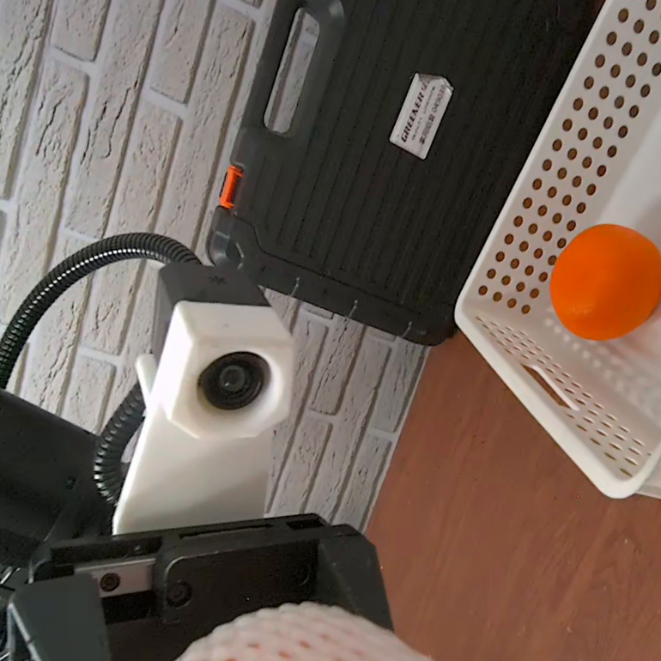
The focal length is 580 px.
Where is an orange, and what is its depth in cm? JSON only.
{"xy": [608, 273], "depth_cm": 38.9}
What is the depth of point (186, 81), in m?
0.616
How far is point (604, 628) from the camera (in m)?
0.385
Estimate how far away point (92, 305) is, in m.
0.647
